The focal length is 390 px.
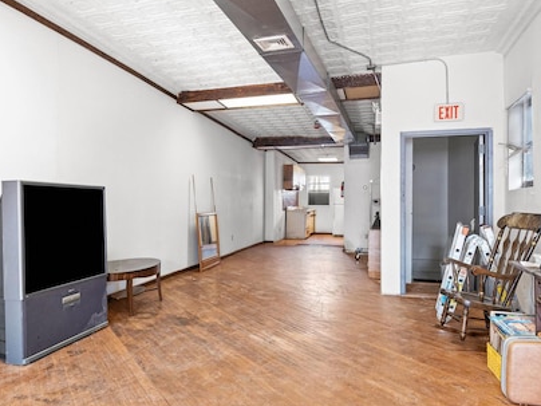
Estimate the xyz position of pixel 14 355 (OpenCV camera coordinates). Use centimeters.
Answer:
(-199, 119, 297)

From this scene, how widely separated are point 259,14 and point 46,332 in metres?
3.11

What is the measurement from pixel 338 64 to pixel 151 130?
2872 millimetres

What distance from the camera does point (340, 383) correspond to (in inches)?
105

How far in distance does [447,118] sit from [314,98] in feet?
5.71

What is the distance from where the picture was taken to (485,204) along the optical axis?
4.97 m

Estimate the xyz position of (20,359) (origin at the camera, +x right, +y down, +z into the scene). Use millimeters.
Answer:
(-1930, 1210, 2956)

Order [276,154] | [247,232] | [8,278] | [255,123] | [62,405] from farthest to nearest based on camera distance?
[276,154], [247,232], [255,123], [8,278], [62,405]

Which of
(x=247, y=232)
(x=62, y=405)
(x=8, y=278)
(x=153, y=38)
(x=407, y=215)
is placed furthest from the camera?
(x=247, y=232)

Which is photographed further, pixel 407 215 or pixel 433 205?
pixel 433 205

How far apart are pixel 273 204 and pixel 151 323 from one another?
342 inches

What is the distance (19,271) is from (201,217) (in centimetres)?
448

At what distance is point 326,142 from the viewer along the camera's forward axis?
10.5m

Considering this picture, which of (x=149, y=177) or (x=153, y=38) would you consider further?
(x=149, y=177)

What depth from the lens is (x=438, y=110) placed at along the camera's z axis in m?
5.04

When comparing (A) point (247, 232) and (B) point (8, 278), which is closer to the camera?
(B) point (8, 278)

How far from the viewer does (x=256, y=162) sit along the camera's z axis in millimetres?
11430

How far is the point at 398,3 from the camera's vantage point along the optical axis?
12.0 feet

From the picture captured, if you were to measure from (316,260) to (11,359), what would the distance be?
21.0 feet

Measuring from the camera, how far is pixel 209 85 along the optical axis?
613 cm

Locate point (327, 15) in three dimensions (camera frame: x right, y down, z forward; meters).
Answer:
(0.55, -1.84, 3.85)

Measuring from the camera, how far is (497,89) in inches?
192

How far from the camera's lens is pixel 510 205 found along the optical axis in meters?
4.58
